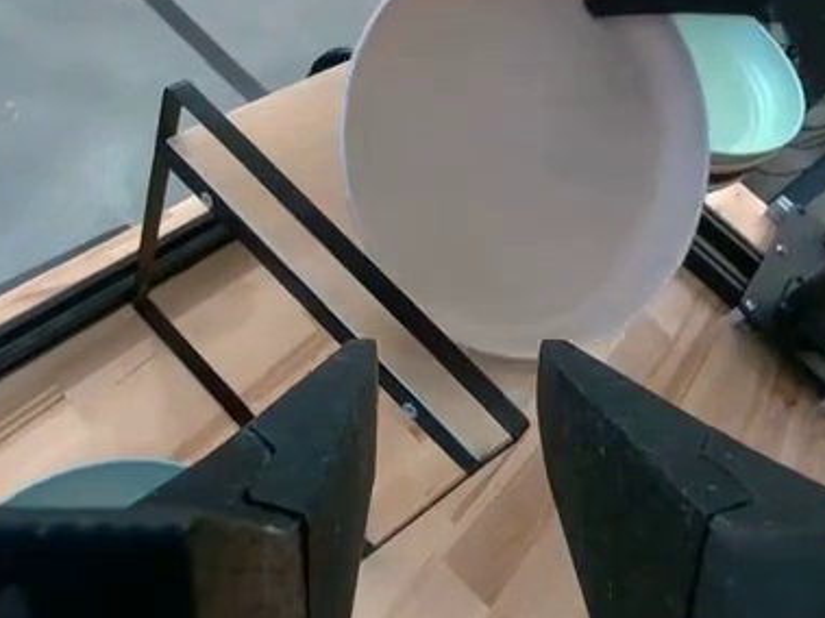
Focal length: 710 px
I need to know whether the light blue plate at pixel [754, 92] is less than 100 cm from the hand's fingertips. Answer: Yes
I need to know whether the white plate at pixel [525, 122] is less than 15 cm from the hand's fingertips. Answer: No
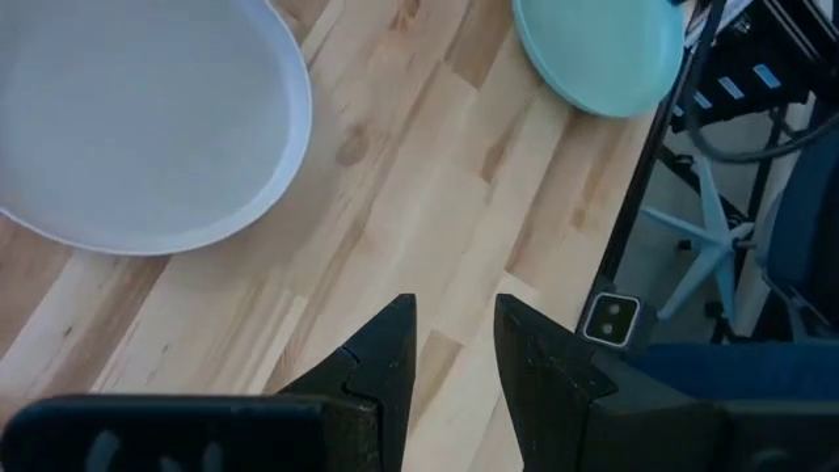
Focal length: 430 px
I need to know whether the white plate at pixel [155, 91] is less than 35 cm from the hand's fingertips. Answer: Yes
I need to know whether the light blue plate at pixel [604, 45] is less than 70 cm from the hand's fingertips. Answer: Yes
